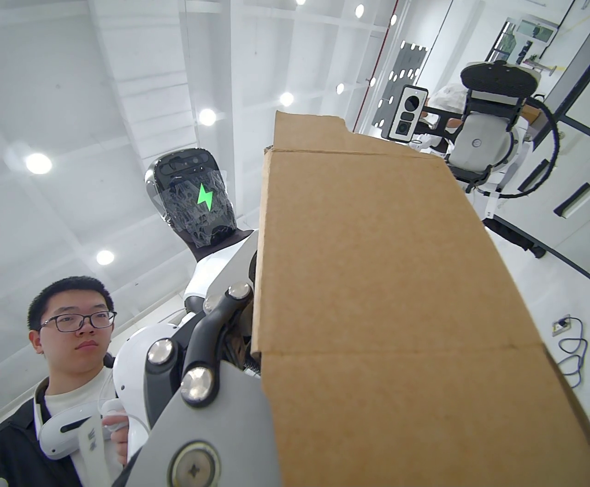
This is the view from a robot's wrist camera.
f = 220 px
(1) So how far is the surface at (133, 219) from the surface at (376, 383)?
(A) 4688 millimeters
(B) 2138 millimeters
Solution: (A)
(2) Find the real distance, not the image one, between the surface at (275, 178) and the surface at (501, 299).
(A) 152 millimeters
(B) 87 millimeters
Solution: (B)
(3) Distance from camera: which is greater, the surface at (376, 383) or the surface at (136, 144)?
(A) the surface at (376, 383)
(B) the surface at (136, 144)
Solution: (B)
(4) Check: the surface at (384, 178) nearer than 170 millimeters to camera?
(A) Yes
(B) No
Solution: (A)
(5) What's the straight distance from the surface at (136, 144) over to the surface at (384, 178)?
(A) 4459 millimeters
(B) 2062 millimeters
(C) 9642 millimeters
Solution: (A)
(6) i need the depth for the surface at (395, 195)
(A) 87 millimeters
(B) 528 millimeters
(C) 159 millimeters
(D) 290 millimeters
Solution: (A)
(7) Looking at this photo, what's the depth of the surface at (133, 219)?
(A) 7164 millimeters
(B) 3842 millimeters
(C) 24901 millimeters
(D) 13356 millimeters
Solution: (B)
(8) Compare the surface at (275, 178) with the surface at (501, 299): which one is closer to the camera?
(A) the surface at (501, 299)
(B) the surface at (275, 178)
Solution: (A)
